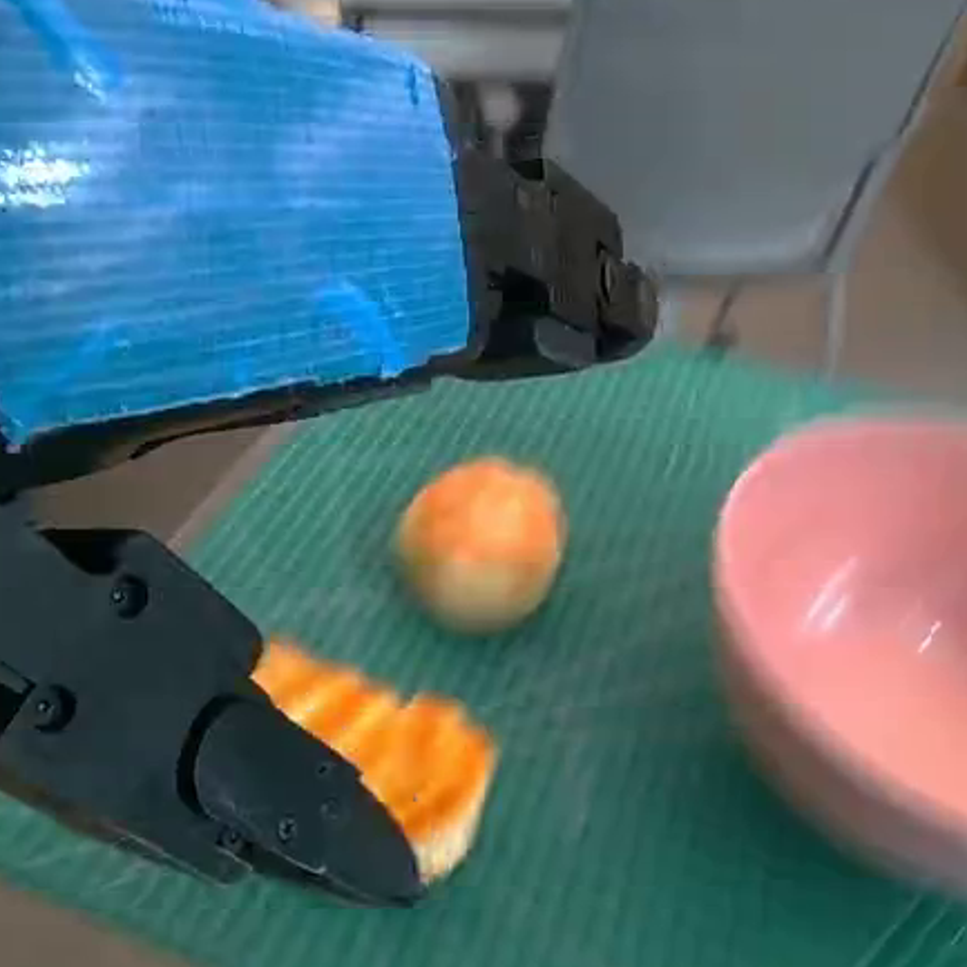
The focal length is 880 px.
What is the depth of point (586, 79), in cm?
95.2
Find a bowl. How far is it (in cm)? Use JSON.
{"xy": [954, 650], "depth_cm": 38.6}
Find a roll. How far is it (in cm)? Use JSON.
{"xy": [481, 539], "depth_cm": 37.3}
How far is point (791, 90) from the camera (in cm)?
97.3
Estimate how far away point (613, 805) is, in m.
0.340
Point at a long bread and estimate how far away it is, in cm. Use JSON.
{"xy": [385, 751], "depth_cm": 30.3}
